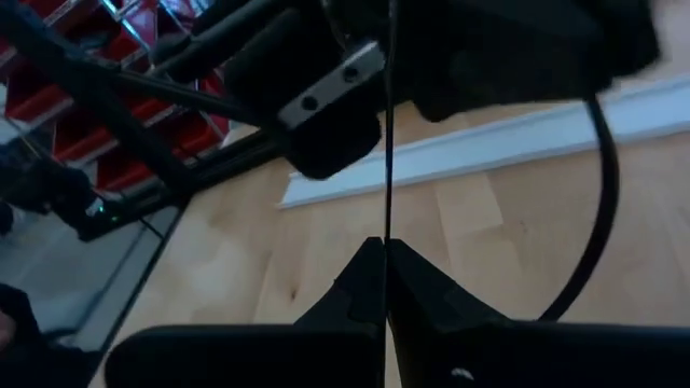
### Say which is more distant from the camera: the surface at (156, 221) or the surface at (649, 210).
the surface at (156, 221)

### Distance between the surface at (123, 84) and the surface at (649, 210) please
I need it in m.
about 0.527 m

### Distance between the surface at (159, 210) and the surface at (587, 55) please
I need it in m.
about 0.610 m

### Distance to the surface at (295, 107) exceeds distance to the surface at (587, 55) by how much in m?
about 0.077 m

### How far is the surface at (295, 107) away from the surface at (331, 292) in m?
about 0.092 m

